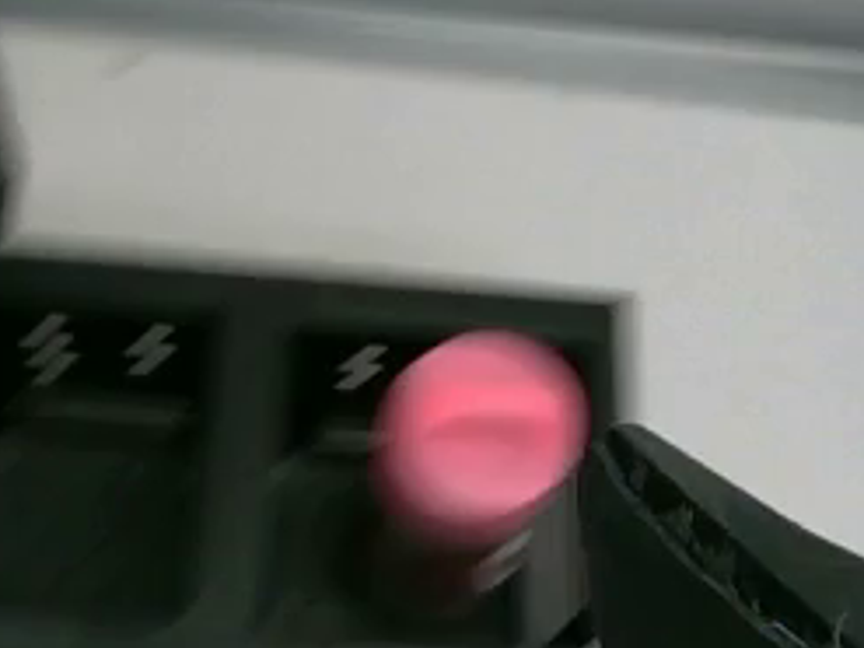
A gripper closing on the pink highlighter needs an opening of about four centimetres.
